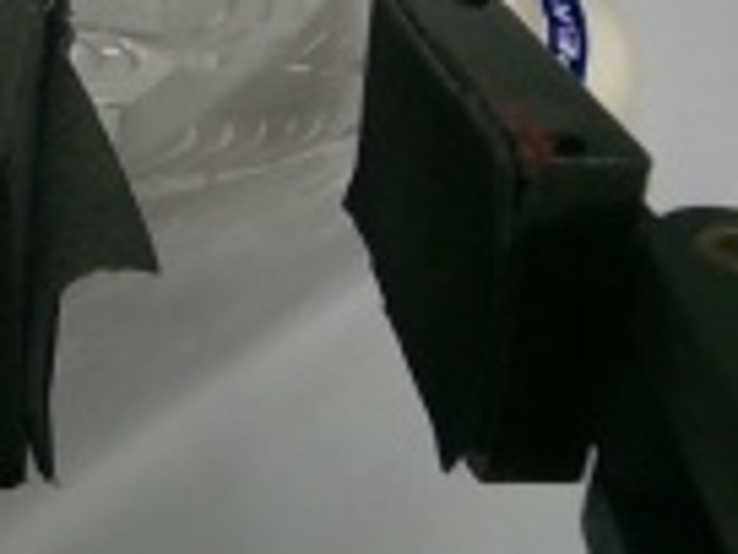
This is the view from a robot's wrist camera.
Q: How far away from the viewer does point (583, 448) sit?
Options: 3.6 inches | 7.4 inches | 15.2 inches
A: 3.6 inches
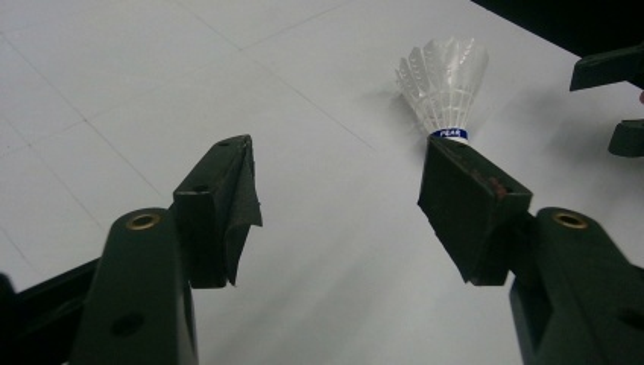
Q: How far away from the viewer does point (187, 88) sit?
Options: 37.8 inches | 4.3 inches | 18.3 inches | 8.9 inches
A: 8.9 inches
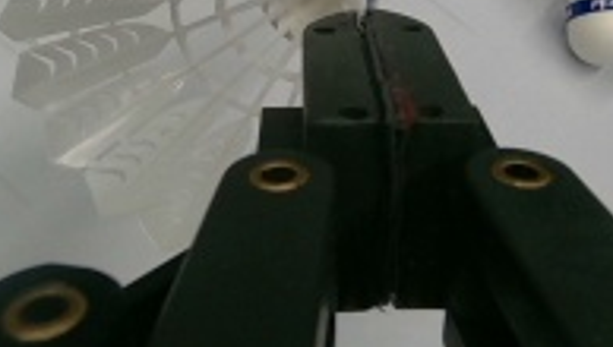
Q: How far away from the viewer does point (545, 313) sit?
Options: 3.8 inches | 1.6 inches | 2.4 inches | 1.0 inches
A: 2.4 inches
